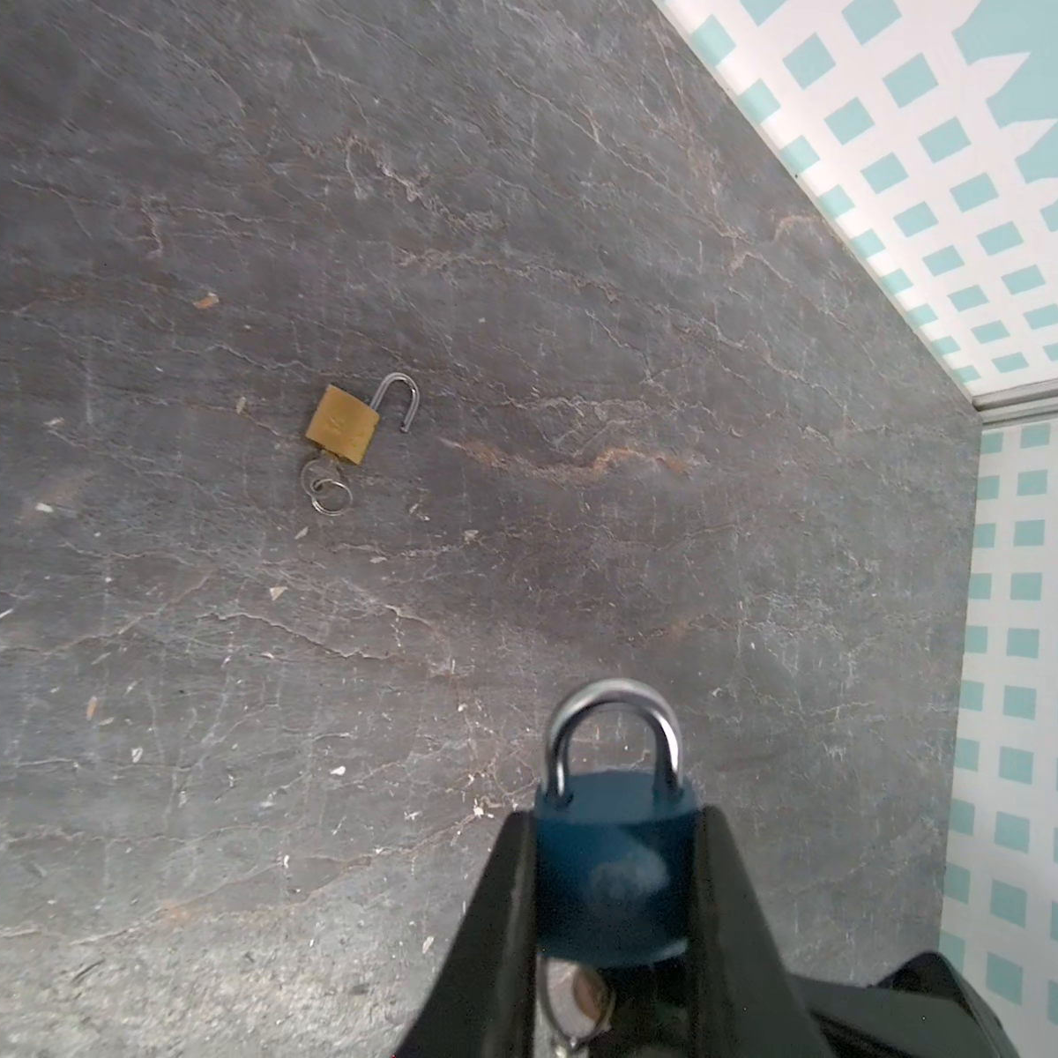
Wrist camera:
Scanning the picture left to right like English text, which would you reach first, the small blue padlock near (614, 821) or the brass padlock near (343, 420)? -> the brass padlock
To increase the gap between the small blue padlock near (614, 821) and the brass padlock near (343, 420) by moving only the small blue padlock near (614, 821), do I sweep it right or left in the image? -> right
